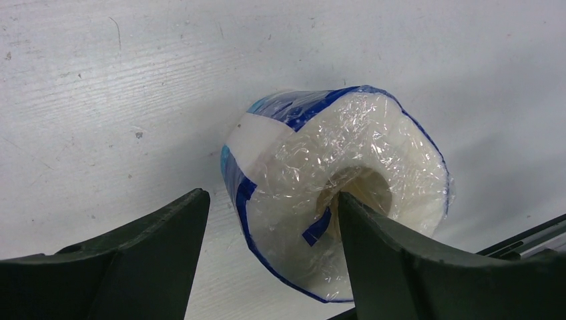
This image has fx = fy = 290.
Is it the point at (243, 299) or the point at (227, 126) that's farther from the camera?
The point at (243, 299).
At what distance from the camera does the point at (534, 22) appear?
11.1 inches.
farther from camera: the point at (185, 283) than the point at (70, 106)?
No.
